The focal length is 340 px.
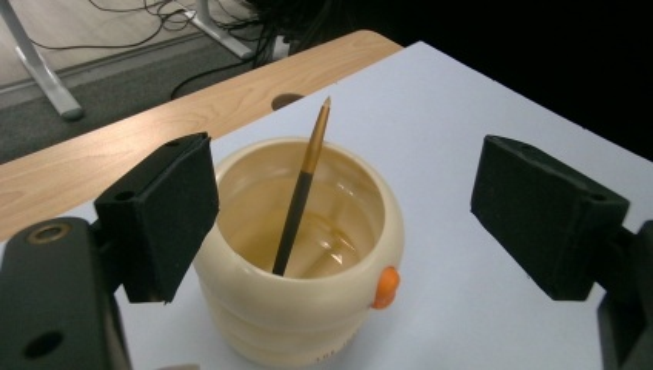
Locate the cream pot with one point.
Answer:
(308,255)

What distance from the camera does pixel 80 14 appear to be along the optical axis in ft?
5.56

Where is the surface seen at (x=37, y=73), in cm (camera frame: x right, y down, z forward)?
(-113.3, -43.9, 130.1)

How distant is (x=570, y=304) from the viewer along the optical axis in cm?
25.1

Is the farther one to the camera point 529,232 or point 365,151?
point 365,151

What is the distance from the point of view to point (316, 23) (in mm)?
1386

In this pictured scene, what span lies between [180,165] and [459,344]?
215 mm

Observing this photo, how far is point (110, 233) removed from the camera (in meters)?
0.07

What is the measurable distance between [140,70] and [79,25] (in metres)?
0.51

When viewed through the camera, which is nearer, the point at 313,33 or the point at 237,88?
the point at 237,88

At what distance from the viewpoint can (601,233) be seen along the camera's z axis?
0.226ft

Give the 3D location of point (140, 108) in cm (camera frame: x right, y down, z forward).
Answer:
(-73.1, -30.1, 130.8)

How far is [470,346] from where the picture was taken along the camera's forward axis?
219mm

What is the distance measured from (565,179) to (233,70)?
1.67m

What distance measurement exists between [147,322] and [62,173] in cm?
17.3

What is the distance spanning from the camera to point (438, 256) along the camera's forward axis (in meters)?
0.26

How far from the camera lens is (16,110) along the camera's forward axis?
3.949 feet

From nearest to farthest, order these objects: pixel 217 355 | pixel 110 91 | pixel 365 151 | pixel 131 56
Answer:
1. pixel 217 355
2. pixel 365 151
3. pixel 110 91
4. pixel 131 56
